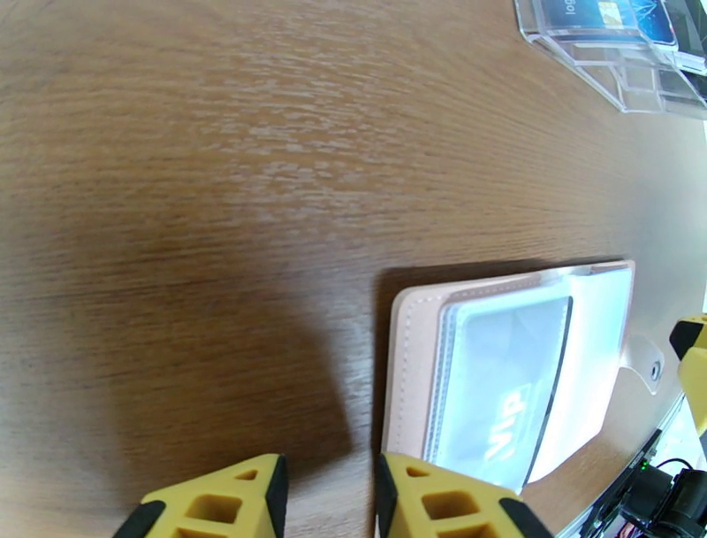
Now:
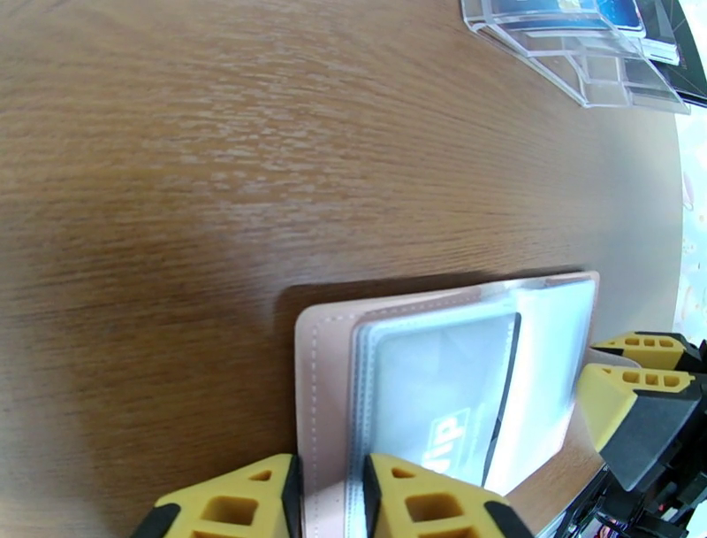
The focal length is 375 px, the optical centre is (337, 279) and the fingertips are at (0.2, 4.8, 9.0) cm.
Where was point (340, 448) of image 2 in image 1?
[423, 421]
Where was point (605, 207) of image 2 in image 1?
[641, 206]
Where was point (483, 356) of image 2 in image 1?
[543, 335]
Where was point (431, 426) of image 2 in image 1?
[500, 400]
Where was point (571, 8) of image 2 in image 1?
[614, 24]
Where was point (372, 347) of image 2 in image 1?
[459, 326]
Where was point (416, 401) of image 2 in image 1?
[489, 376]
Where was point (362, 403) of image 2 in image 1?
[447, 378]
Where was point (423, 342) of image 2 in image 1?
[498, 321]
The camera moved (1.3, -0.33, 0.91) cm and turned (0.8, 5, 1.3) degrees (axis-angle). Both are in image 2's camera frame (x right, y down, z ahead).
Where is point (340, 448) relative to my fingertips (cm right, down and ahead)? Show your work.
Same point in image 1: (423, 421)
Lens distortion: too large to triangulate
Depth by eye ≈ 8.6 cm
Right of the camera ≈ 0.1 cm
Down from the camera ≈ 4.2 cm
Offset = (right, down, depth) − fingertips = (0.1, 4.2, 8.6) − (0.2, 4.8, 9.0) = (-0.1, -0.6, -0.4) cm
Between the fingers? yes
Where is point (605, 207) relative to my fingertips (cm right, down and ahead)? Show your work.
Same point in image 1: (641, 206)
Lens distortion: too large to triangulate
Depth by eye ≈ 15.2 cm
Right of the camera ≈ 14.0 cm
Down from the camera ≈ -3.8 cm
Offset = (right, down, depth) − fingertips = (14.0, -3.8, 15.2) − (0.2, 4.8, 9.0) = (13.8, -8.6, 6.2) cm
Between the fingers? no
